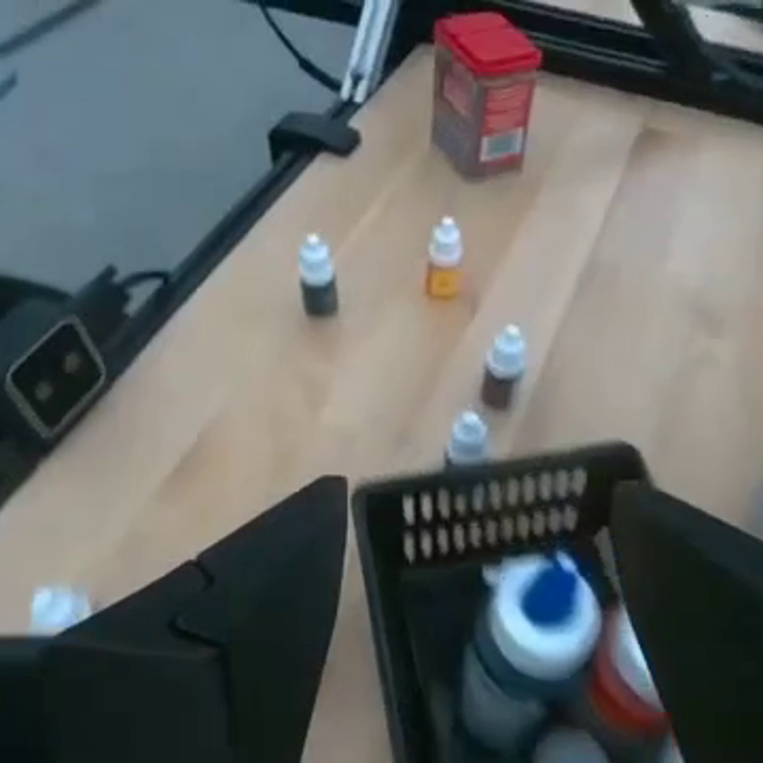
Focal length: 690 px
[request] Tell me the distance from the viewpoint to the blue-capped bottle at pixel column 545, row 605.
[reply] roughly 18.0 cm
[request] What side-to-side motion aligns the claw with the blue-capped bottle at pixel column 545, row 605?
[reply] 2.0 cm to the right
